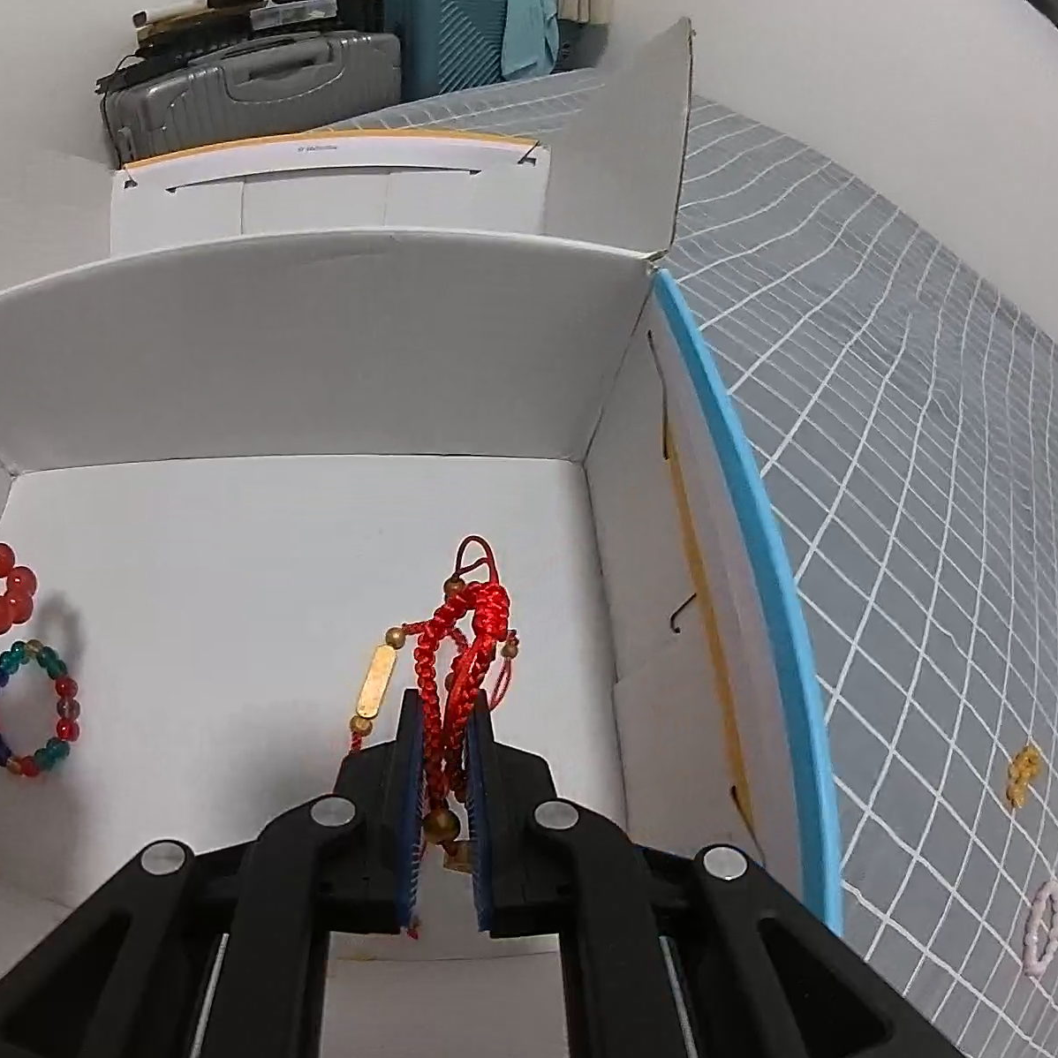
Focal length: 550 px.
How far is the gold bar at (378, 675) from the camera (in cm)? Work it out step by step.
Actual size ≈ 3.0 cm
Endpoints: (364, 717), (389, 646)
Size in the image = √((389 - 364)² + (717 - 646)²) = 75 px
Distance = focal length × actual size / size in the image = 550 × 3.0 / 75 = 22.0 cm
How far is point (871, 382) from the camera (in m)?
0.359
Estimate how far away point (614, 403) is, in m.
0.211
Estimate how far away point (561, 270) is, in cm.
16.4
